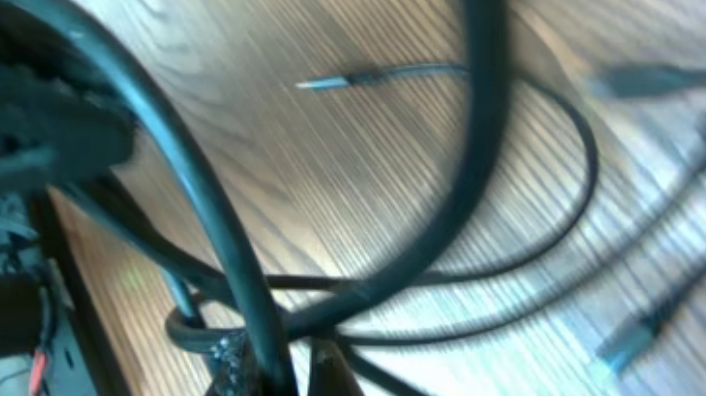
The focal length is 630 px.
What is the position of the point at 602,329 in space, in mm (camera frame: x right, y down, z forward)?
(101, 53, 271)

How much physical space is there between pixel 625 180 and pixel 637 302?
4.9 cm

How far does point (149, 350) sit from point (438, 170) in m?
0.252

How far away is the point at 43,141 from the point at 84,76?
1.4 centimetres

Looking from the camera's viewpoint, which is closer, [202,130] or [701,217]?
[701,217]

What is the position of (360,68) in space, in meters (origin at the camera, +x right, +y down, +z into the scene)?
(0.004, -0.071, 0.340)

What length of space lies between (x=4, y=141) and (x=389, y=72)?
0.238 metres

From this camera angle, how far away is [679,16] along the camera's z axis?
9.98 inches

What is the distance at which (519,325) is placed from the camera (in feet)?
0.955

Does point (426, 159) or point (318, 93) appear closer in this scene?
point (426, 159)

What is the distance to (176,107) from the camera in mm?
426

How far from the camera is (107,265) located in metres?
0.470

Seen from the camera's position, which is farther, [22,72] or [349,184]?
[349,184]

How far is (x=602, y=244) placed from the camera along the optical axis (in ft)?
0.890

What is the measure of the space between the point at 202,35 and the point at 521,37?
0.725 feet

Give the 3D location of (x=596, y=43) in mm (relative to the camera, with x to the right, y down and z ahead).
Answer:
(103, -66, 271)

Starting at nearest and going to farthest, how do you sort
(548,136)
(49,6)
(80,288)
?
(49,6) → (548,136) → (80,288)

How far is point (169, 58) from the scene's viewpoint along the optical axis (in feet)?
1.420

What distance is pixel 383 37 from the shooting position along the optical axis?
0.331 meters

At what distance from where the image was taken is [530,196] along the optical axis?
28.8 cm

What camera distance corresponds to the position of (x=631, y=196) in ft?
0.868

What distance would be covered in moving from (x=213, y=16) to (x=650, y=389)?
1.053 feet

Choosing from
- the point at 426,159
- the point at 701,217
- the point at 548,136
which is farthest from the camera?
the point at 426,159
